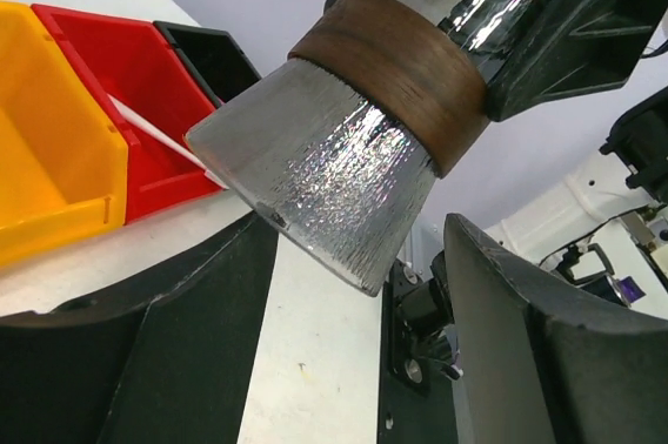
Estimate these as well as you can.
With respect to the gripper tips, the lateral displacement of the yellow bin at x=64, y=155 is 241 mm left.
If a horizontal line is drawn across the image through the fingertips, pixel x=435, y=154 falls above it.
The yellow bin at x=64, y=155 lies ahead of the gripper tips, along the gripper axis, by 150 mm.
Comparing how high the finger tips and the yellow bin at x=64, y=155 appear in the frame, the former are lower.
